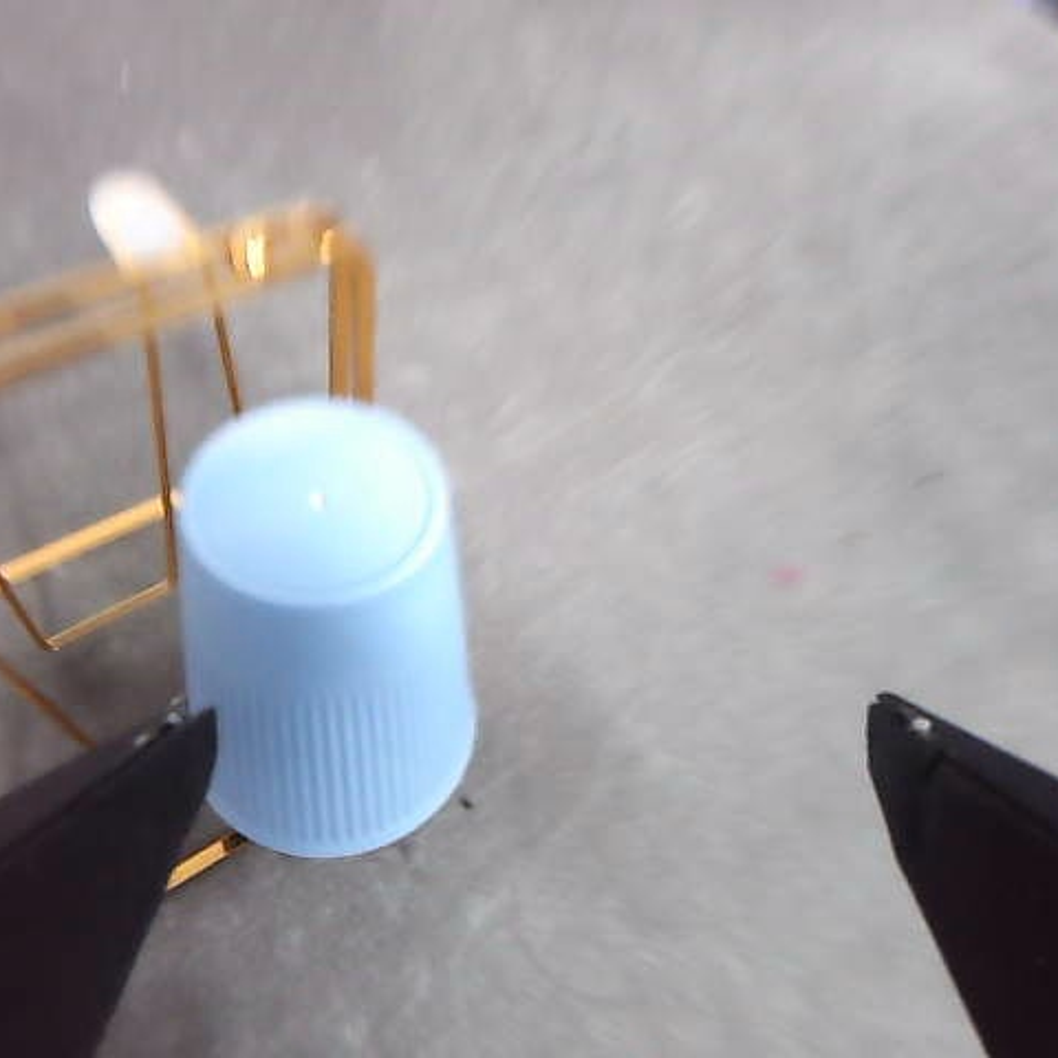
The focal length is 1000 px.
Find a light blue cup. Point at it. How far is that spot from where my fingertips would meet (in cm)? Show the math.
Where the fingertips would meet: pixel (544, 771), depth ≈ 12.3 cm
Light blue cup: pixel (322, 585), depth ≈ 20.5 cm
Forward = object depth − fingertip depth = 20.5 − 12.3 = 8.2 cm
Right of the fingertips ≈ -4.5 cm
Down from the fingertips ≈ -1.8 cm
Distance = √(forward² + right² + down²) = √(8.2² + (-4.5)² + (-1.8)²) = 9.5 cm
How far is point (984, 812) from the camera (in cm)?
10.4
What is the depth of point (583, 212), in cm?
50.0
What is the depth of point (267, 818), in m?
0.262
